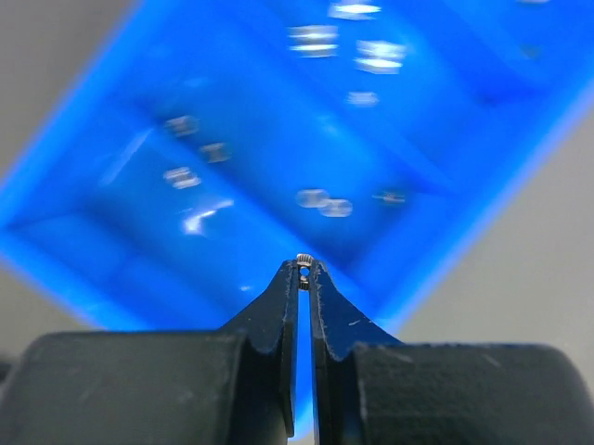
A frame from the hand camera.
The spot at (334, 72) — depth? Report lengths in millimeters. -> The spot at (334, 72) sits about 253 millimeters away.
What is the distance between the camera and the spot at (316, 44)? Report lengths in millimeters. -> Estimated at 247 millimeters.
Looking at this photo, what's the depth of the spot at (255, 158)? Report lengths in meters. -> It's about 0.256 meters away.
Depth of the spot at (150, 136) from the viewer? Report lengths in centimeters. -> Approximately 24.6 centimeters.
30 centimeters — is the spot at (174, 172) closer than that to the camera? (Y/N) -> Y.
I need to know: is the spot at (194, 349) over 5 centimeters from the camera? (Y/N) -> N.
